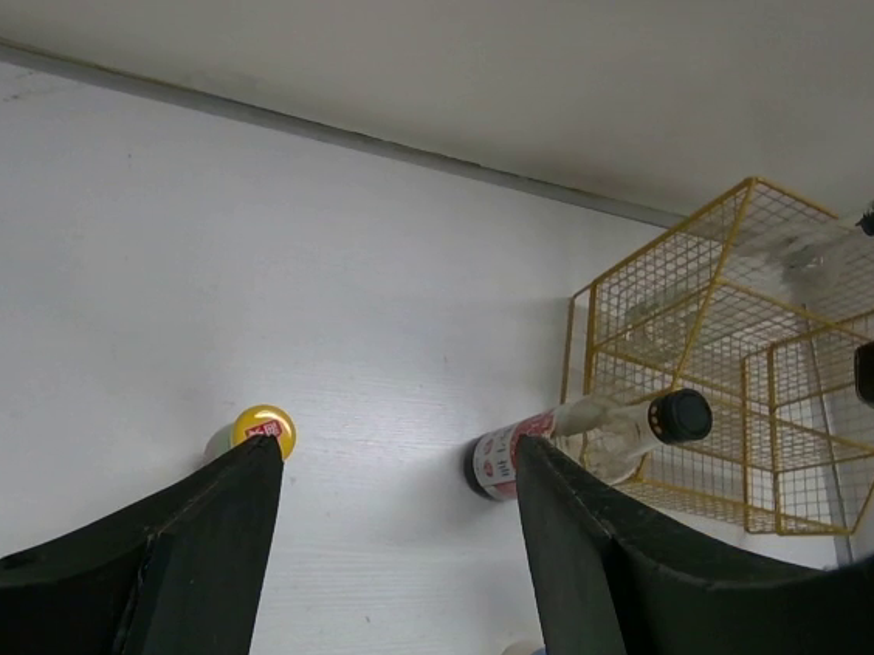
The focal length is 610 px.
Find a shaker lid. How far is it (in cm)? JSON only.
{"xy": [681, 417], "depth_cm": 34.5}
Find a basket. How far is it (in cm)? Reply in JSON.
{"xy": [698, 313], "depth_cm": 47.0}
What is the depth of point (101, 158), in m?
0.510
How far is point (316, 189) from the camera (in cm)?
57.8
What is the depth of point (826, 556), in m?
0.700
